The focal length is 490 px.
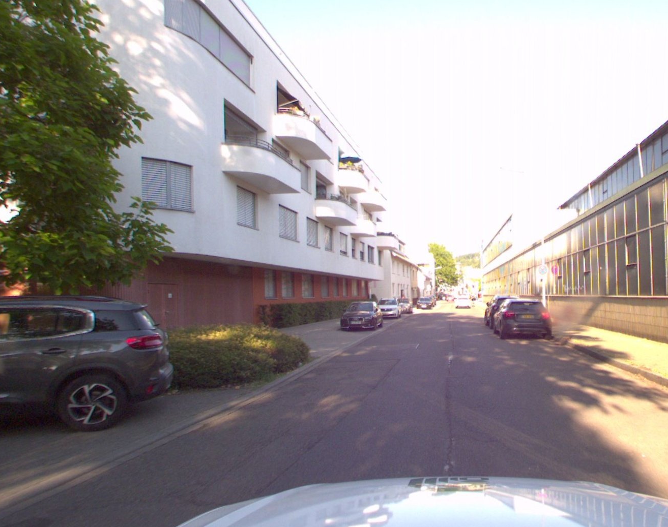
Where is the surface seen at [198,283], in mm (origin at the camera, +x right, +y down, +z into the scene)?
(-5028, 832, 20964)

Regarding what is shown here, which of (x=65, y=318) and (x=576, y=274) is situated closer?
(x=65, y=318)

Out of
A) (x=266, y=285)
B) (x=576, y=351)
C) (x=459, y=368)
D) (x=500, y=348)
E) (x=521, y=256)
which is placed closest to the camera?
(x=459, y=368)

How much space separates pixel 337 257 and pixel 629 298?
22.3m

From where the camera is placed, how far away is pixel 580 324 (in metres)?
19.3

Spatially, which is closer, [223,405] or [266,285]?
[223,405]

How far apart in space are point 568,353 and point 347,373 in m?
5.86

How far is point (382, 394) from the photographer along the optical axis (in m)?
7.68

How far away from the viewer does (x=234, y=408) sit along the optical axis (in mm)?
7822

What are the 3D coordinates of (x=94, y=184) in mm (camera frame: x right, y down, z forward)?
(-4874, -1604, 11972)

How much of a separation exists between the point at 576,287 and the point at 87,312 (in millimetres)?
18906

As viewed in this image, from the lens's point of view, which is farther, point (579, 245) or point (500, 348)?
point (579, 245)

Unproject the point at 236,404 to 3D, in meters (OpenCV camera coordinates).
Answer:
(-1.44, 2.22, 8.20)

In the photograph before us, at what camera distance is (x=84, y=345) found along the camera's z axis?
22.9ft

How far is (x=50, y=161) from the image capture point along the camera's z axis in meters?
10.4

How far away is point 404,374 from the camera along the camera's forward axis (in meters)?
9.62

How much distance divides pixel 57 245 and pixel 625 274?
49.8ft

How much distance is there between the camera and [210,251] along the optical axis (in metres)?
18.8

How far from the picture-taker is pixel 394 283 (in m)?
58.2

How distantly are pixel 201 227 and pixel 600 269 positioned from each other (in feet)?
47.3

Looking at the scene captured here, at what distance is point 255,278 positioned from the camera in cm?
2566

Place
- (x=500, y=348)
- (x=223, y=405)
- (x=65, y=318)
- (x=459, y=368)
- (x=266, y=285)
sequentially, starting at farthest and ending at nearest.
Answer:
(x=266, y=285), (x=500, y=348), (x=459, y=368), (x=223, y=405), (x=65, y=318)

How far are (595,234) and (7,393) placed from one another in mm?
17872
